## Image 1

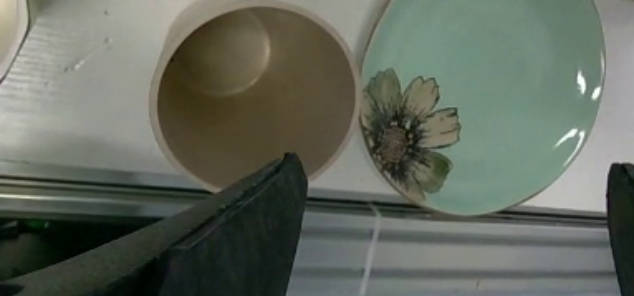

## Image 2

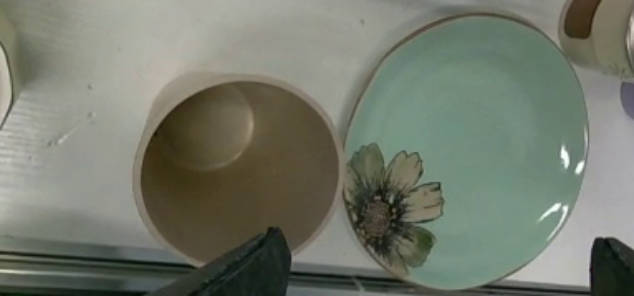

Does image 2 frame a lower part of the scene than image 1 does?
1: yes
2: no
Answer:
2
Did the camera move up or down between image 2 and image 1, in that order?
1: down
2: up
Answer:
1
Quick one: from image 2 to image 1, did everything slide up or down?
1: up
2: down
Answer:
1
